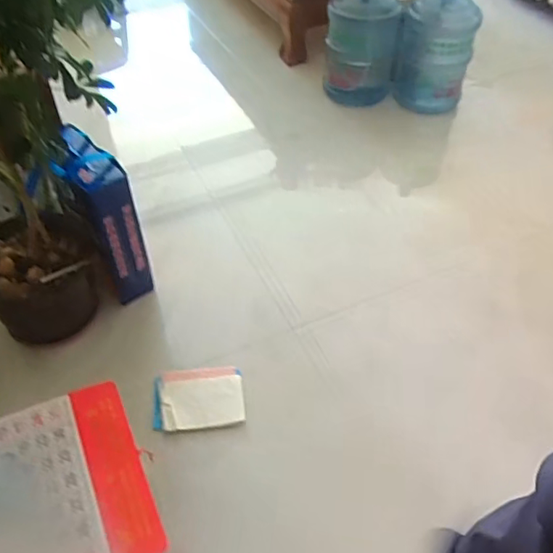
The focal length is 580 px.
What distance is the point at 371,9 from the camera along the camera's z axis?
2.04 m

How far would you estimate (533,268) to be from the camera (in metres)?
1.71

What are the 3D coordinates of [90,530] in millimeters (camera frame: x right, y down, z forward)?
(-308, 421, 953)

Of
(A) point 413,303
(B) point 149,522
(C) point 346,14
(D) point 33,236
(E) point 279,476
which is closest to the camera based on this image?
(B) point 149,522

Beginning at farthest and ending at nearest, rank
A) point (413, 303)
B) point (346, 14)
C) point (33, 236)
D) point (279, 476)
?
point (346, 14)
point (413, 303)
point (33, 236)
point (279, 476)

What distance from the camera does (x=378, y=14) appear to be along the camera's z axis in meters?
2.01

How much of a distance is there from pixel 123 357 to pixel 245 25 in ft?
6.01

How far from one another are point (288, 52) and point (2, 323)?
1823 mm

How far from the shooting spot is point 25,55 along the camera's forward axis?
4.023ft

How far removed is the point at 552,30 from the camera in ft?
8.06

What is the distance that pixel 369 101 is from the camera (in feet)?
7.31

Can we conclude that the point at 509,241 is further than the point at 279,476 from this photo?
Yes

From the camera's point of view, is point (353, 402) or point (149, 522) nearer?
point (149, 522)

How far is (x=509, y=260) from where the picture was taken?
1.70 m

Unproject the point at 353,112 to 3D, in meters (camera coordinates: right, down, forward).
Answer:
(0.301, -0.640, 2.241)

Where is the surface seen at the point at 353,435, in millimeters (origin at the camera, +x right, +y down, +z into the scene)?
(183, 381, 1377)

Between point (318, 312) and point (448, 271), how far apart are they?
1.376 feet

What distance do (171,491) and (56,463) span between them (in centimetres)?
28.2

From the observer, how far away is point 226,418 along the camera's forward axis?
4.331 ft

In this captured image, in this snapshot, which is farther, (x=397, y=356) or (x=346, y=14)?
(x=346, y=14)

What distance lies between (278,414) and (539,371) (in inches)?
28.62

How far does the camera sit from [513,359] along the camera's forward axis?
1549 mm

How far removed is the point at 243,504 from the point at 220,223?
882 millimetres
